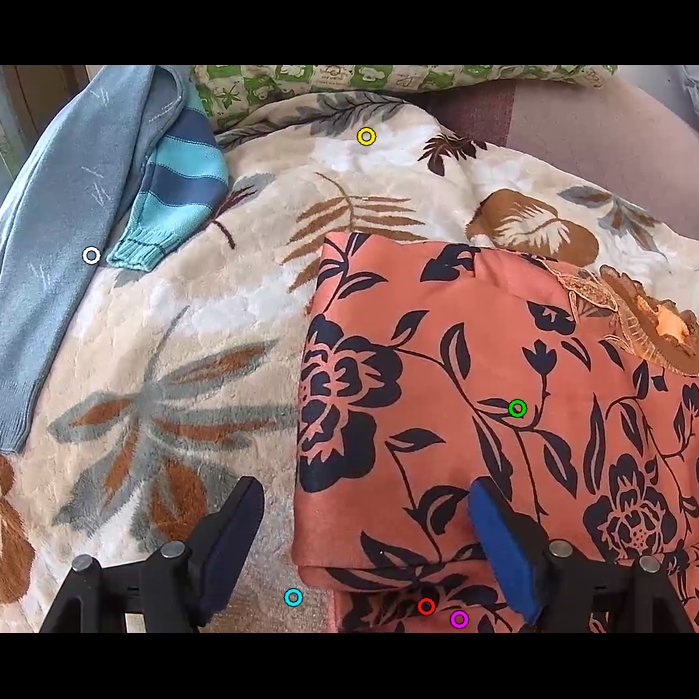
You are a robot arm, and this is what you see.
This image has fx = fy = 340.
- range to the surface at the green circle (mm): 132
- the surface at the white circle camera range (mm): 224
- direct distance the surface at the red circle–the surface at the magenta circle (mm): 17
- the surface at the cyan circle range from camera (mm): 113
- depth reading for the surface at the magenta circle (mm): 94
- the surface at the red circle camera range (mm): 96
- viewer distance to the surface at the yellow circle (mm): 306
